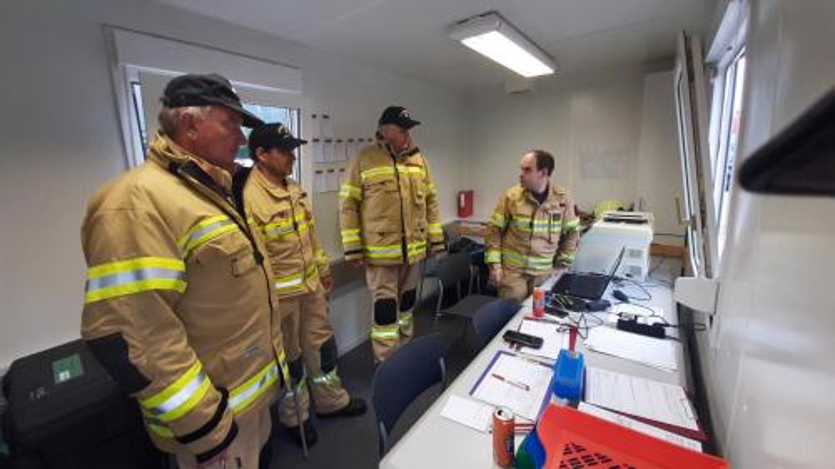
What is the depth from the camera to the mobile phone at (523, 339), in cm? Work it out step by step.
Opposite edges: (503, 334), (542, 344)
Real size across the line of sight ~ 18.2 cm
Size in pixels = sqrt((542 - 503)**2 + (344 - 334)**2) = 40 px
Focal length ~ 370 px
Depth = focal length * real size / size in pixels = 370 * 18.2 / 40 = 168.3 cm
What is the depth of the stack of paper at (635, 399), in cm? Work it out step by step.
Opposite edges: (586, 382), (693, 410)
Real size across the line of sight ~ 37.9 cm
Size in pixels = sqrt((693 - 586)**2 + (410 - 382)**2) = 111 px
Depth = focal length * real size / size in pixels = 370 * 37.9 / 111 = 126.3 cm
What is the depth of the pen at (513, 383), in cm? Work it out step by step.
Opposite edges: (490, 374), (530, 388)
Real size across the line of sight ~ 15.5 cm
Size in pixels = sqrt((530 - 490)**2 + (388 - 374)**2) = 42 px
Depth = focal length * real size / size in pixels = 370 * 15.5 / 42 = 136.5 cm
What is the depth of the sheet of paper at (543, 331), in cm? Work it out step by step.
Opposite edges: (518, 330), (567, 330)
Real size across the line of sight ~ 22.9 cm
Size in pixels = 567 - 518 = 49 px
Depth = focal length * real size / size in pixels = 370 * 22.9 / 49 = 172.9 cm
